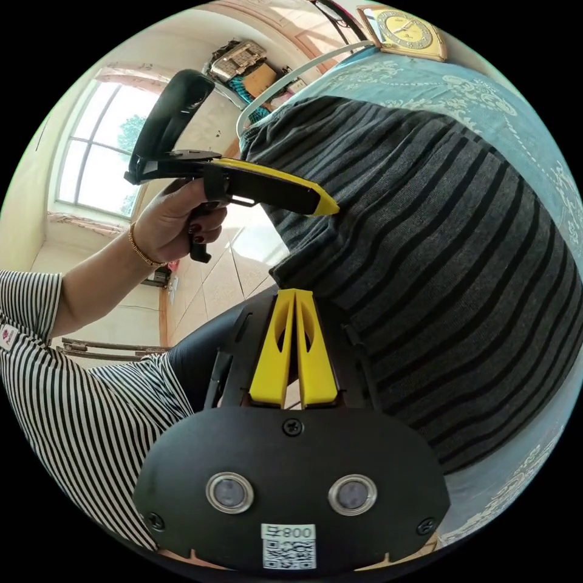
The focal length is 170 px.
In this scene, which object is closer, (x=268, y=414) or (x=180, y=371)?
(x=268, y=414)

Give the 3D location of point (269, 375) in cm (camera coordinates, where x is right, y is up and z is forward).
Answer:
(-1.0, -3.3, 6.6)

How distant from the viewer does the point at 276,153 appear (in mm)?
292

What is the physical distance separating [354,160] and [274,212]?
166mm

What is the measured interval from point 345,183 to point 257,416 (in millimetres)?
288

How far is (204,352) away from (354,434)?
287mm

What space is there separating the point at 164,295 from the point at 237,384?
4.194m

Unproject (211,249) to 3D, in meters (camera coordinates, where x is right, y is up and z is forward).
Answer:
(-0.983, 0.558, 1.864)

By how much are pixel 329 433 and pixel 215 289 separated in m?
1.799

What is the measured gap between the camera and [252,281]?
4.274 ft

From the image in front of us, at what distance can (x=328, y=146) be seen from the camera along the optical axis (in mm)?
245

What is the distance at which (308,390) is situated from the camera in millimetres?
62

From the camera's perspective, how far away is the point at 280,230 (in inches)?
10.90

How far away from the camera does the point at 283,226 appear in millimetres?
274

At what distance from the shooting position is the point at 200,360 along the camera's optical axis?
26.1 cm

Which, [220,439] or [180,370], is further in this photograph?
[180,370]

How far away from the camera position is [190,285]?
2169mm

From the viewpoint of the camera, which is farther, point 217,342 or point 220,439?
point 217,342

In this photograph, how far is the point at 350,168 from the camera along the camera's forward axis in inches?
8.56

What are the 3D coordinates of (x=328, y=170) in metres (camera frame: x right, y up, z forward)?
(0.058, 0.209, 0.238)

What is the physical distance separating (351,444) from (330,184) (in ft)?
0.981
